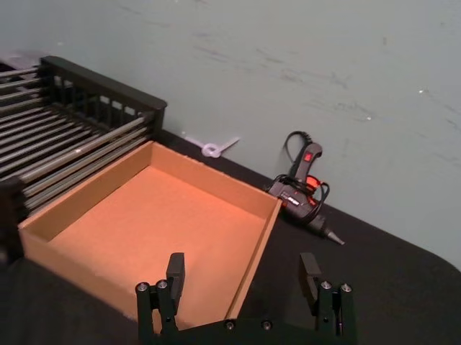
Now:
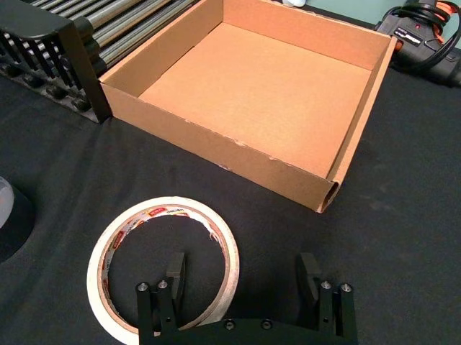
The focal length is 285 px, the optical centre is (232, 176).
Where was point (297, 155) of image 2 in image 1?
[199, 302]
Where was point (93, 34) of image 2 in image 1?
[23, 188]
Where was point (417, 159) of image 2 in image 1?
[296, 305]
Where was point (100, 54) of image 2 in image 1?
[26, 202]
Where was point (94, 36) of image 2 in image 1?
[24, 190]
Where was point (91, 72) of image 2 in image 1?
[10, 220]
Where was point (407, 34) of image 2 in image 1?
[289, 196]
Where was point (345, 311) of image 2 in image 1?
on the gripper
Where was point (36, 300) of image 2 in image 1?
out of view
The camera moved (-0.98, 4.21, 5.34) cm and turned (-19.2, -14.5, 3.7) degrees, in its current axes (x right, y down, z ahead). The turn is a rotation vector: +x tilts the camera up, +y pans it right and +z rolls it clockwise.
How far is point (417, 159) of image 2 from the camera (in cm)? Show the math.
In image 1: (296, 305)
Lens distortion: small
Without the rotation = (296, 305) rotated by (19.2, 14.5, -3.7) degrees = (374, 201)
Disparity in x = 374 - 417 = -43 px
Pixels from centre = 374 - 232 = 142 px
Depth = (focal length * move right - pixels from centre * move ahead) / disparity = (285 * (-0.98) - 142 * 5.34) / (-43) = (-279.3 - 758.28) / (-43) = -1037.58 / (-43) = 24.1 cm
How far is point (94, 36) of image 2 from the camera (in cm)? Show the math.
In image 1: (24, 190)
Lens distortion: small
Without the rotation = (24, 190) rotated by (19.2, 14.5, -3.7) degrees = (113, 107)
Disparity in y = 107 - 36 = 71 px
Pixels from centre = 107 - 176 = -69 px
Depth = (focal length * move down - pixels from centre * move ahead) / disparity = (285 * 4.21 - (-69) * 5.34) / 71 = (1199.85 - (-368.46)) / 71 = 1568.31 / 71 = 22.1 cm
